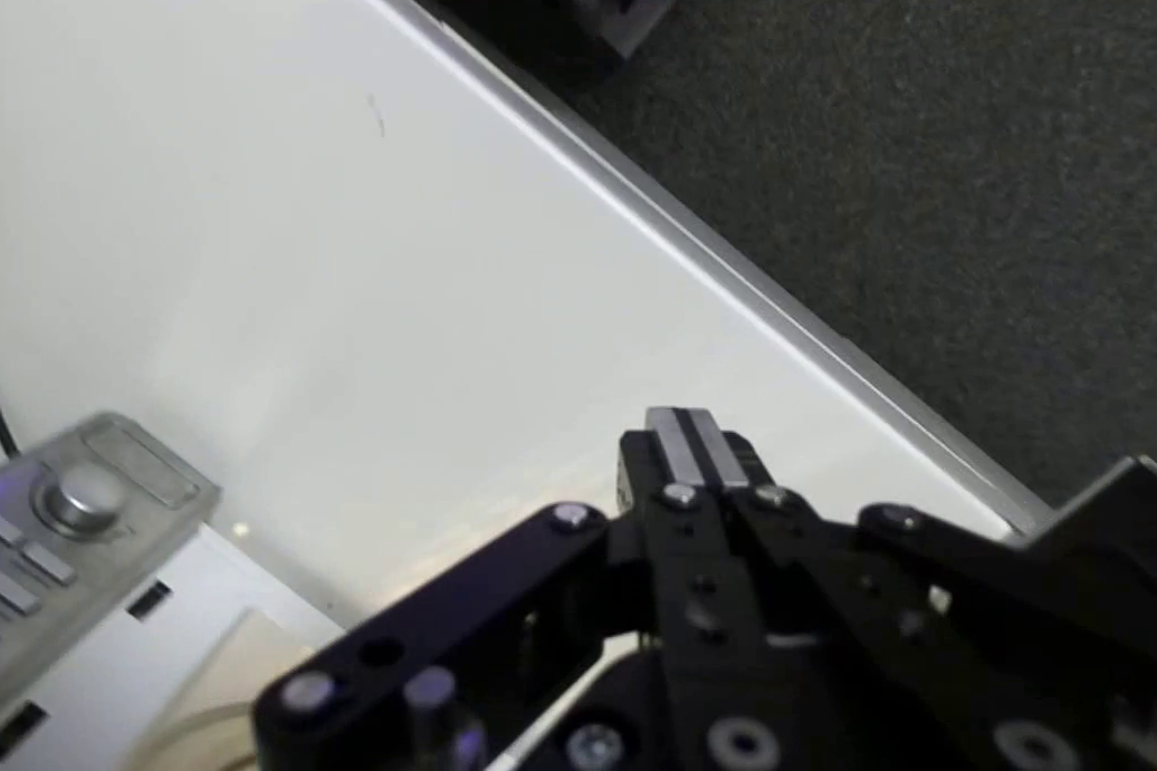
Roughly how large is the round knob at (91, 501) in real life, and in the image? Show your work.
Real size ~ 3.2 cm
Edge pixels: (57, 482), (118, 516)
Size in pixels = sqrt((118 - 57)**2 + (516 - 482)**2) = 70 px
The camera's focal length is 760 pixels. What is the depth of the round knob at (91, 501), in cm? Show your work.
Distance = focal length * real size / size in pixels = 760 * 3.2 / 70 = 34.7 cm
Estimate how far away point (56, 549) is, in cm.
34.9
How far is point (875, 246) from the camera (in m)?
1.276
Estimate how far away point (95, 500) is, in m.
0.369
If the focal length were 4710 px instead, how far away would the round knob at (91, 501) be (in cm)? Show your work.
Distance = focal length * real size / size in pixels = 4710 * 3.2 / 70 = 215.3 cm
